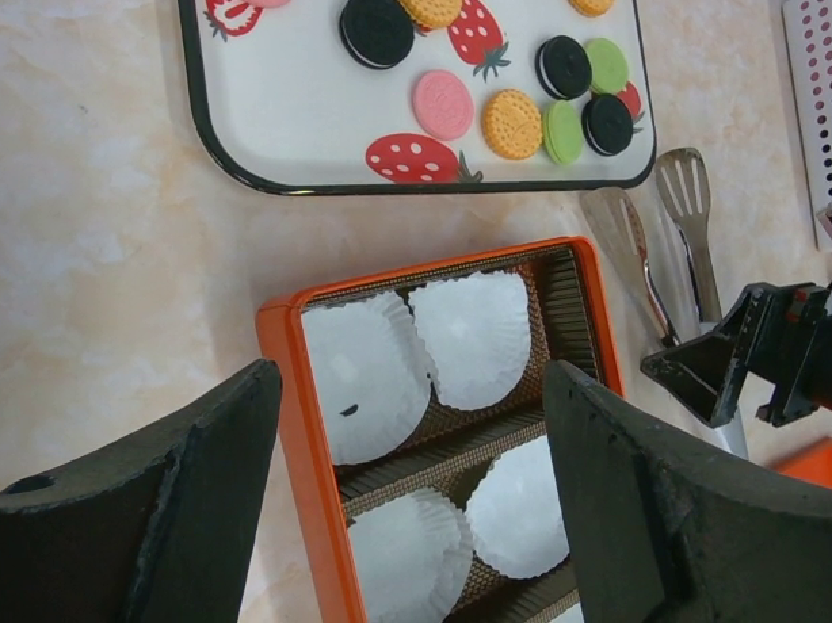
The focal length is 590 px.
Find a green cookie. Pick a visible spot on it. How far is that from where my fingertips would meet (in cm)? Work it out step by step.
Where the fingertips would meet: at (410, 374), depth ≈ 14.9 cm
Green cookie: at (561, 118), depth ≈ 41.8 cm
Forward = object depth − fingertip depth = 41.8 − 14.9 = 26.9 cm
Right of the fingertips ≈ 10.8 cm
Down from the fingertips ≈ -14.8 cm
Total distance = √(forward² + right² + down²) = √(26.9² + 10.8² + (-14.8)²) = 32.5 cm
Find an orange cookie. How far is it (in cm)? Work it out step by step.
Pixel: (512, 121)
Edges: (512, 90), (512, 159)
Size in pixels = 159 − 90 = 69 px
Physical size ≈ 4.8 cm
Depth = focal length × physical size / size in pixels = 590 × 4.8 / 69 = 41.0 cm
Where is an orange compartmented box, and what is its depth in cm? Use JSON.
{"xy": [445, 454], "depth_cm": 32.3}
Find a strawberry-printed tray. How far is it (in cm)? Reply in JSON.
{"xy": [305, 121], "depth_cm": 33.1}
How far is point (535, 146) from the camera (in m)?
0.403
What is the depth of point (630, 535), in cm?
9.0
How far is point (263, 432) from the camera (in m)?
0.134
